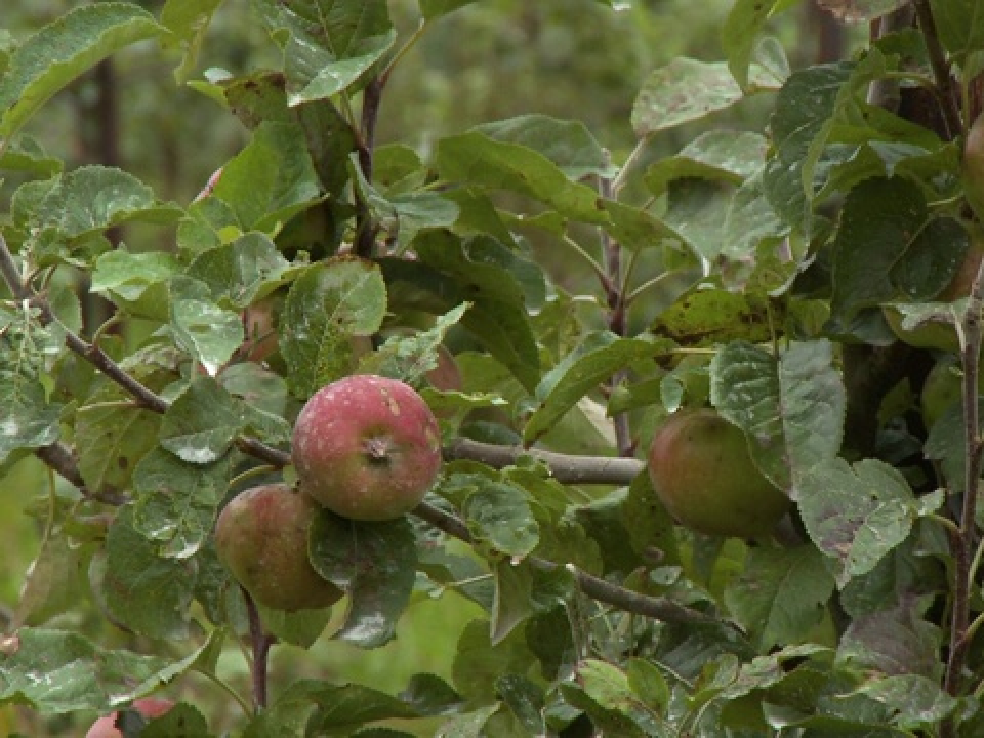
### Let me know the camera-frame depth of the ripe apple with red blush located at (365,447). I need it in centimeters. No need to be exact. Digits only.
120

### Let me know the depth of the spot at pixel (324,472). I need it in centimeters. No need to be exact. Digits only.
122

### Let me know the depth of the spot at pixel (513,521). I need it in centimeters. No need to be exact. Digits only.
124

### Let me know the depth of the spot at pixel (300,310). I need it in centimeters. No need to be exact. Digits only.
127

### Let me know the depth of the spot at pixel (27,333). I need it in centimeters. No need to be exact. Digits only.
121

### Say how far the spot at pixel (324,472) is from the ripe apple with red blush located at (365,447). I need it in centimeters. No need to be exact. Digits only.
3

